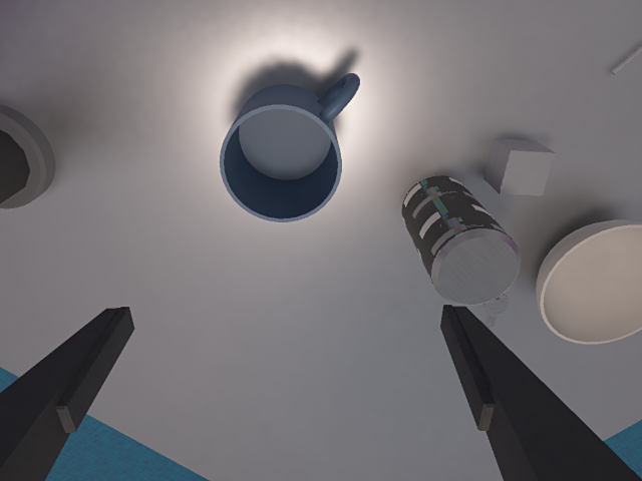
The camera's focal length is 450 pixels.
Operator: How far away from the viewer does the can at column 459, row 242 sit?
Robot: Estimated at 31.8 cm.
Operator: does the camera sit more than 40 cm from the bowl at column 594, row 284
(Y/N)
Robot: Y
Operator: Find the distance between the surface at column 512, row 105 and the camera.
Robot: Depth: 39.6 cm.
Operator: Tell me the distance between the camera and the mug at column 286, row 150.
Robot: Roughly 40.3 cm.
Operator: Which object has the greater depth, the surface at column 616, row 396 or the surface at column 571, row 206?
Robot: The surface at column 616, row 396, it's more distant.
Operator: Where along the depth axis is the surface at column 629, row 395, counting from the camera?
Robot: 56.8 cm from the camera.
